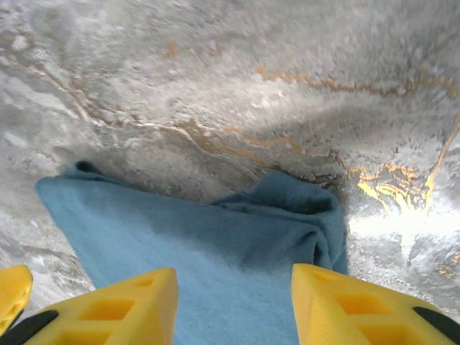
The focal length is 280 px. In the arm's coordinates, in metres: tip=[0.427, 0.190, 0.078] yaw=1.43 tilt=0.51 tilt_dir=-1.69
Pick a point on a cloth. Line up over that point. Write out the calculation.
Cloth: at (232, 248)
Spot straight below the gripper: (269, 229)
Offset right in the picture ≈ -0.013 m
Offset up in the picture ≈ -0.009 m
Picture right, in the arm's axes = (cos(yaw), sin(yaw)) = (cos(1.43), sin(1.43)) = (0.140, 0.990)
Picture up, in the arm's axes = (-sin(yaw), cos(yaw)) = (-0.990, 0.140)
Move = offset right · picture right + offset up · picture up = -0.013 · (0.140, 0.990) + (-0.009) · (-0.990, 0.140) = (0.007, -0.014) m
Target = tip + move = (0.427, 0.190) + (0.007, -0.014) = (0.434, 0.176) m
Distance to move = √(0.007² + (-0.014)²) = 0.016 m
Already lined up (within 0.02 m)? 0.016 < 0.02, so yes
